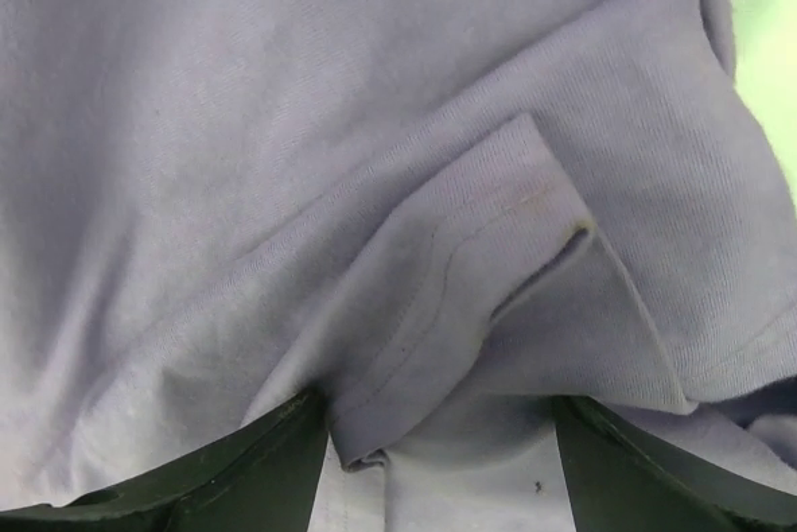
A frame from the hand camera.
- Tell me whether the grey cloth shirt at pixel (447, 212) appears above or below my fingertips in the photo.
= Above
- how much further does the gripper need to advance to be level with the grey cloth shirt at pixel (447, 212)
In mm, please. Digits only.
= 17
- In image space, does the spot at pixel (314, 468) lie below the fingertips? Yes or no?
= Yes
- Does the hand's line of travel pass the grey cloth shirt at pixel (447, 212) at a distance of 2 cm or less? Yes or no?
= No
